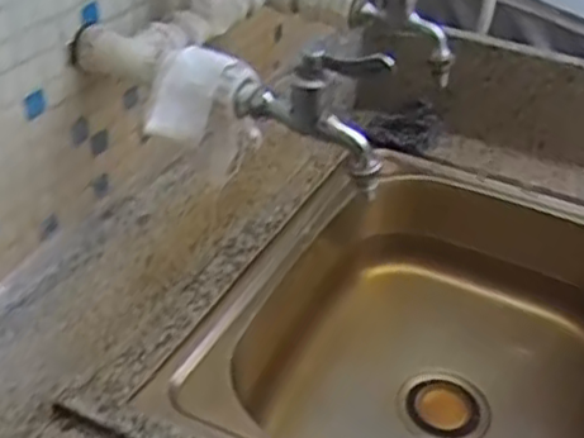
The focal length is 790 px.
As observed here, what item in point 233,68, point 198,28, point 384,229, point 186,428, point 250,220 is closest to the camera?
point 233,68

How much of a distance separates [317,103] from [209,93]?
0.247 ft

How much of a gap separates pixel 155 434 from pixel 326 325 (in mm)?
471

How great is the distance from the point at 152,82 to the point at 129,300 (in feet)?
0.871

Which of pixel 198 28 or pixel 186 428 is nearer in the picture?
pixel 198 28

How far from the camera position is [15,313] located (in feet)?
1.947

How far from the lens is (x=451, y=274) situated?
1.058 metres

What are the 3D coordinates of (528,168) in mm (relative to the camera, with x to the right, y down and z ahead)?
(320, -68, 1068)

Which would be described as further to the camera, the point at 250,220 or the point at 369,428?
the point at 369,428

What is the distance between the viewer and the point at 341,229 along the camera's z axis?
1.032m

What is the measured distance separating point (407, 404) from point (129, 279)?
14.97 inches

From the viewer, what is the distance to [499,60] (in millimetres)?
1018

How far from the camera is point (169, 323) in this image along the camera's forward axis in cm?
79.9

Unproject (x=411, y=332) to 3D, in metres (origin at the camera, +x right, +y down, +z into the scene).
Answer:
(0.169, 0.161, 1.124)

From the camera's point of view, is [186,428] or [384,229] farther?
[384,229]

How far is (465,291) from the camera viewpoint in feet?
3.458

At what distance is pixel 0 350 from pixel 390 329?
0.639 m

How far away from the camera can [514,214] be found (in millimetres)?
1038

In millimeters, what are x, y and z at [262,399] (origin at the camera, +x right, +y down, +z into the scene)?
(-40, 251, 1105)

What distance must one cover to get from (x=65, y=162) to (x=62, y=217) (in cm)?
4.8

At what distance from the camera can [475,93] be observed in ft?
3.509

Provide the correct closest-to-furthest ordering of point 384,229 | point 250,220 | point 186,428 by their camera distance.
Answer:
point 186,428
point 250,220
point 384,229

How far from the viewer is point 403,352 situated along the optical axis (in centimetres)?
112.9
